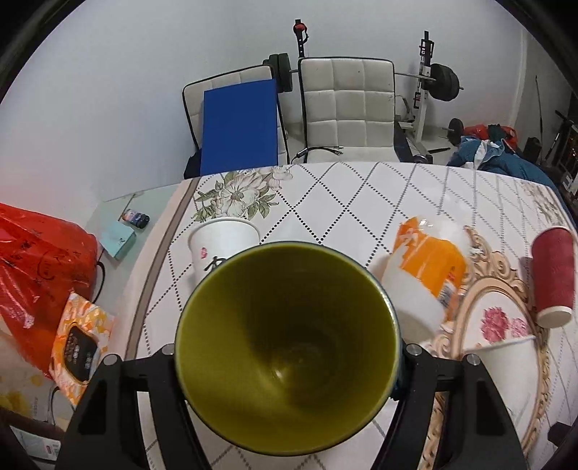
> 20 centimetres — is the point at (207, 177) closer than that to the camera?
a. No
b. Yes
a
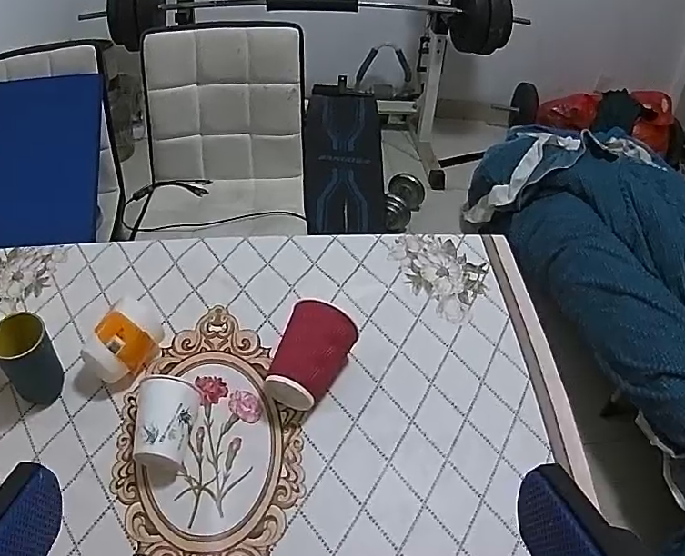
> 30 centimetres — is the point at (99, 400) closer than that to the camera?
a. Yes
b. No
b
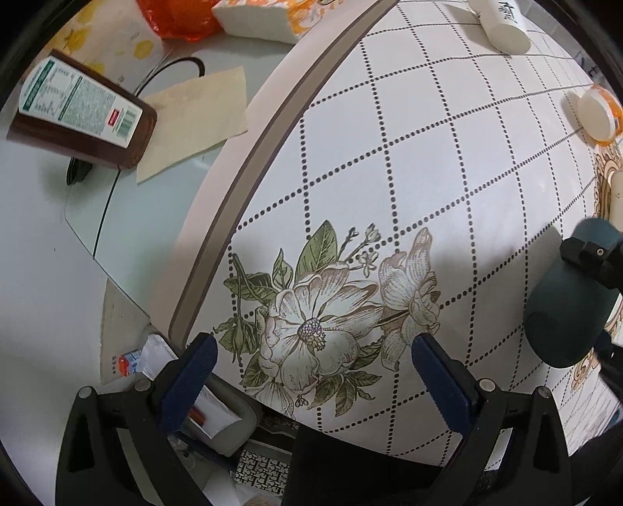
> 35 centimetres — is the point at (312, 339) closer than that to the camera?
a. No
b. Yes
b
